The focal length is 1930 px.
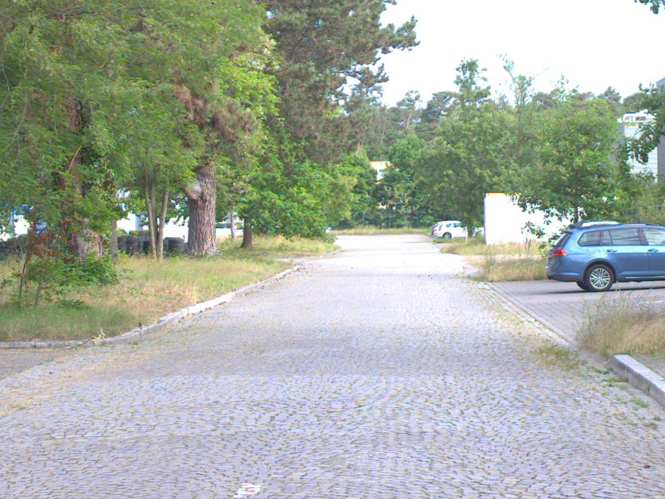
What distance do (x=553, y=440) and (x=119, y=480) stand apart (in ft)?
11.8

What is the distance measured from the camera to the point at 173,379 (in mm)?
19210

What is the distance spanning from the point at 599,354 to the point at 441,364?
3.44 m

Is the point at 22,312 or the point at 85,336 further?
the point at 22,312

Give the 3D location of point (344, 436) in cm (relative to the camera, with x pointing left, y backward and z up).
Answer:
(-9, -1386, -133)

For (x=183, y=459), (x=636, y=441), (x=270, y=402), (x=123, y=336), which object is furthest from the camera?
(x=123, y=336)

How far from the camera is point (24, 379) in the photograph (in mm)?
20447

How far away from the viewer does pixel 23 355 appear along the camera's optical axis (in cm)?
2353

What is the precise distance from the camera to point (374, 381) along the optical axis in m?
18.5

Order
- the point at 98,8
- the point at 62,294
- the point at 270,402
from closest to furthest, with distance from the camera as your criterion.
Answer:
the point at 270,402 < the point at 98,8 < the point at 62,294

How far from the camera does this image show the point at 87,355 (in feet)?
80.3

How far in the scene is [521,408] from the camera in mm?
16120

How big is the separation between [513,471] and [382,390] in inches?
219

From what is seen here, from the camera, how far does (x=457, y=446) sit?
1328cm

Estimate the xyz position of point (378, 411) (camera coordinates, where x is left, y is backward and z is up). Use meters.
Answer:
(-0.37, -15.62, -1.30)

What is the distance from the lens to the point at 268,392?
57.5ft

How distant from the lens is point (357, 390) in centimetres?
1767

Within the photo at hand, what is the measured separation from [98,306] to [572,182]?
87.7 ft

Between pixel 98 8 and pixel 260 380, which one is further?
pixel 98 8

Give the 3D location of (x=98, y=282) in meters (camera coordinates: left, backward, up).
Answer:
(3.67, -30.32, -0.51)

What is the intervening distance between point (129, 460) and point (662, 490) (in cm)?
354

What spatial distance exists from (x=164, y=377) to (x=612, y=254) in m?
24.7

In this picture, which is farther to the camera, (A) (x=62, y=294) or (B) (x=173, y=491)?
(A) (x=62, y=294)
